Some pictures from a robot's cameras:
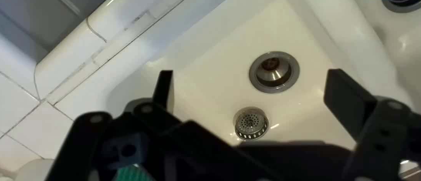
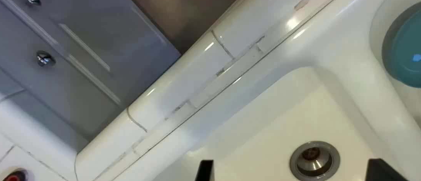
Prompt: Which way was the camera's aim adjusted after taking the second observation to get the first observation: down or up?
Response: Down

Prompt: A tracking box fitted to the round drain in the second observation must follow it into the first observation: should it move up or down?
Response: Up

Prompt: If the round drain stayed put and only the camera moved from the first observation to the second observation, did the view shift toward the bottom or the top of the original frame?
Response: The top

